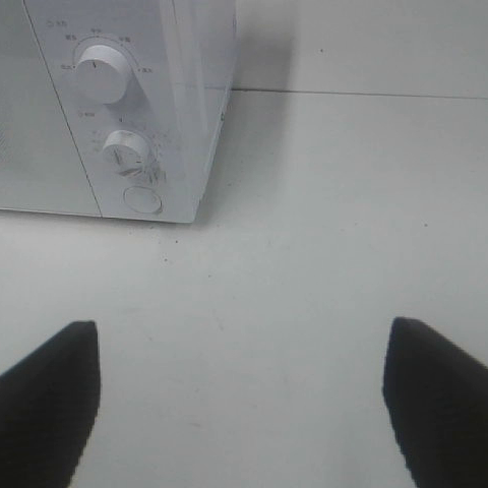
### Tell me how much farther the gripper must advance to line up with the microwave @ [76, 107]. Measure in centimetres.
30.1cm

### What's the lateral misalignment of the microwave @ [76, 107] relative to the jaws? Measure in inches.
4.7in to the left

